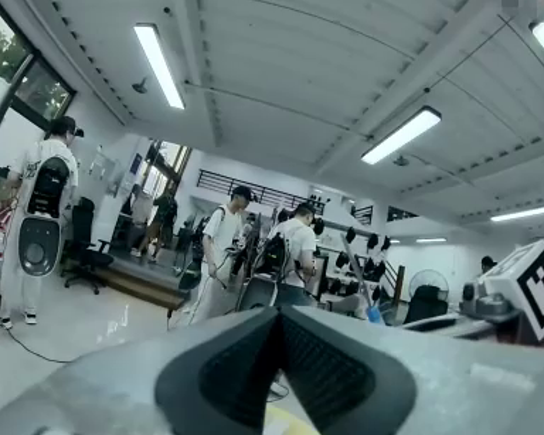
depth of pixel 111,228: 3.20 m.
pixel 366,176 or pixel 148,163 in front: Pixel 366,176.
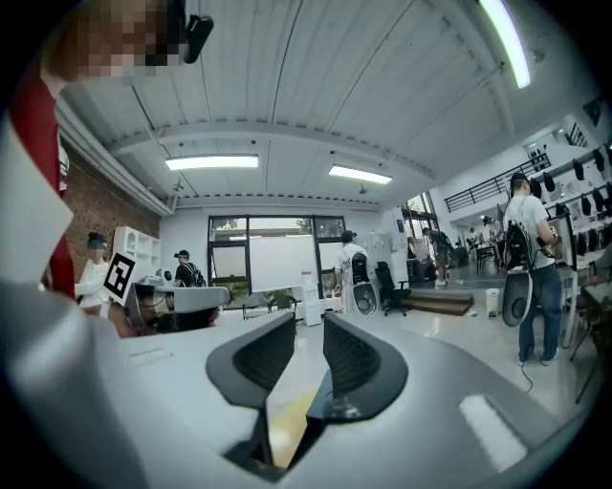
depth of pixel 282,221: 3.50 m.
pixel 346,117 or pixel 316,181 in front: Pixel 346,117.
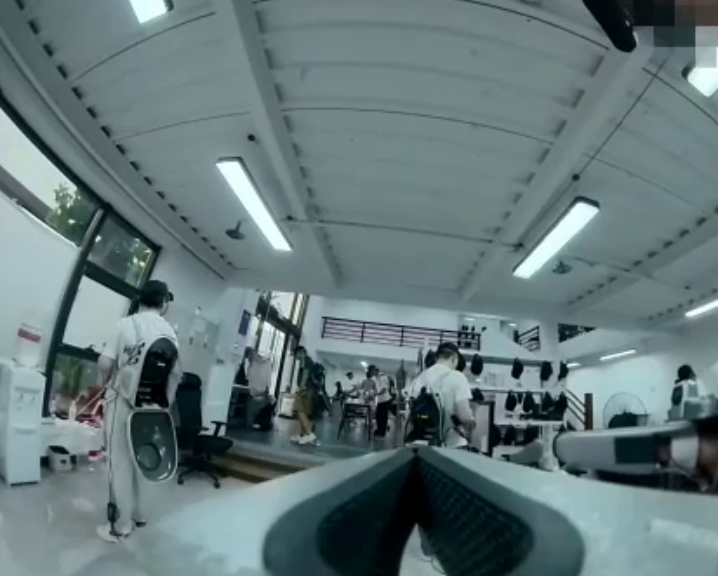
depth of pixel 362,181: 2.13 m.
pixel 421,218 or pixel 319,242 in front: Pixel 421,218.
